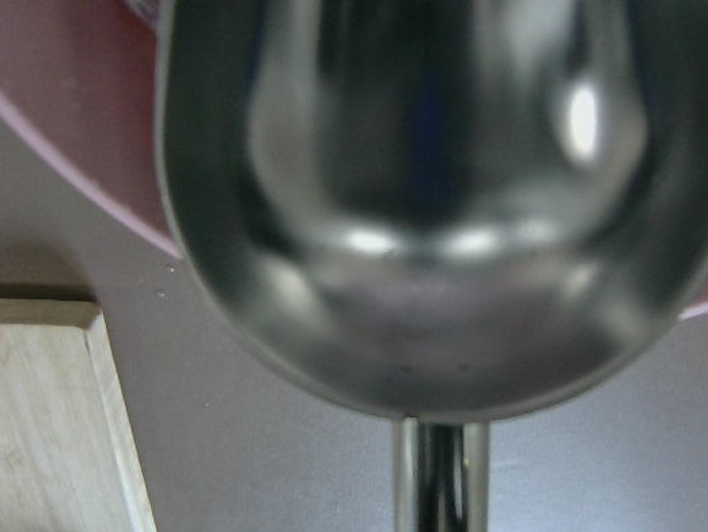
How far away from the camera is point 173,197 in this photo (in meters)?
0.126

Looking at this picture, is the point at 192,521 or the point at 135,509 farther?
the point at 192,521

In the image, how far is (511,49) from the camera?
111mm

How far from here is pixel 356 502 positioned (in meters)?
0.319

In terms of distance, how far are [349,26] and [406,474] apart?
80 millimetres

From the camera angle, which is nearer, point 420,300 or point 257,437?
point 420,300

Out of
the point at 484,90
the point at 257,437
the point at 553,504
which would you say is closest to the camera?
the point at 484,90

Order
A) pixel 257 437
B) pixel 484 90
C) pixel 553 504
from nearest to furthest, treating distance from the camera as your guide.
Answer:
pixel 484 90 → pixel 257 437 → pixel 553 504

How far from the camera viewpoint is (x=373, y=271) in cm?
11.2

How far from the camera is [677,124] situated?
11.6cm

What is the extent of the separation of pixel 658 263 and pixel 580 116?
0.033m

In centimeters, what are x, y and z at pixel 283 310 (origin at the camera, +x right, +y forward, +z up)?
(-1.3, 11.7, -0.8)

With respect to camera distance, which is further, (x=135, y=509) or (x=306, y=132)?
(x=135, y=509)

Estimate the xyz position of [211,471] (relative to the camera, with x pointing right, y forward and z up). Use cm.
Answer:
(-6.8, 30.5, -9.8)

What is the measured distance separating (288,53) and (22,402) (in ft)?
0.687

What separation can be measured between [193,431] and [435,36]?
23.1 cm

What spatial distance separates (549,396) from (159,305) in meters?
0.168

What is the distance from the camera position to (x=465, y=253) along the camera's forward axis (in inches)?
4.38

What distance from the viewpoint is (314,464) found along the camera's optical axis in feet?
0.993

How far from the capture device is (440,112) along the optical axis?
109mm

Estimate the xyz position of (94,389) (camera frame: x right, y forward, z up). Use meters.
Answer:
(-0.102, 0.253, -0.049)

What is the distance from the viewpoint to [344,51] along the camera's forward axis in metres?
0.112

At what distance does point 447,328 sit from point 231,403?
190 mm
